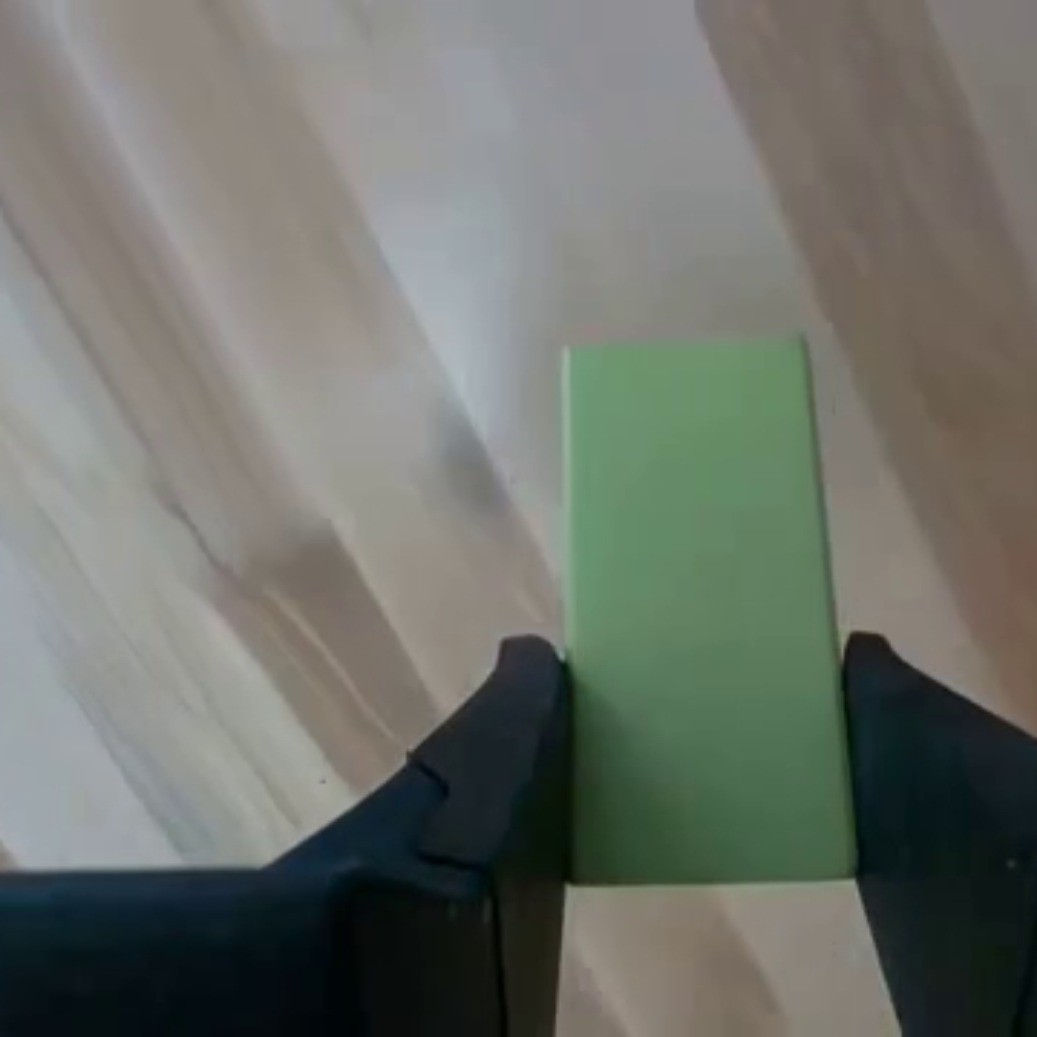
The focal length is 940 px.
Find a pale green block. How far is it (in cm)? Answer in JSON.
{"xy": [712, 787], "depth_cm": 9.5}
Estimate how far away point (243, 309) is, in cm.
22.2
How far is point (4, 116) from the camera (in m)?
0.214
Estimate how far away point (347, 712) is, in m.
0.243
